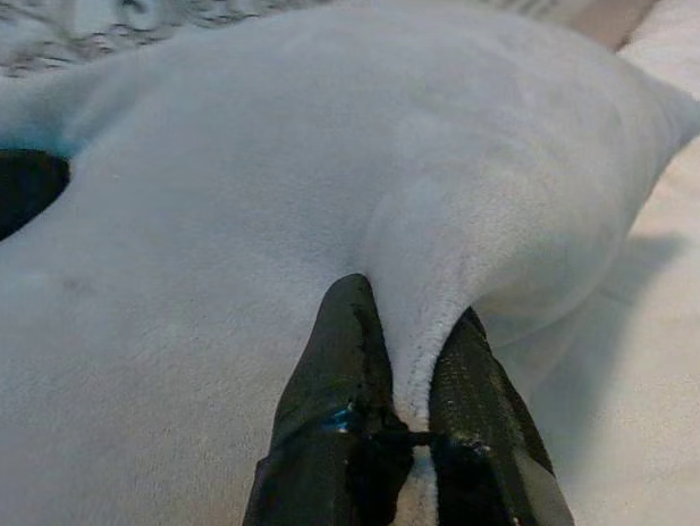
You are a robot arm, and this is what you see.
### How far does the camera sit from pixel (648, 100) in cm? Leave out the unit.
22.4

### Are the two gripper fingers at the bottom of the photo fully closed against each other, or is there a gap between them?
Nearly closed, with a small gap.

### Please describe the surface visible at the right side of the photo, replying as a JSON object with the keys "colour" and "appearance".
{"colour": "off-white", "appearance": "smooth, pale surface with a shadow cast on it"}

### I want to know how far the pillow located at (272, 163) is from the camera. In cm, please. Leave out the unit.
12.4

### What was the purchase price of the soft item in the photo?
The purchase price cannot be determined from the photo.

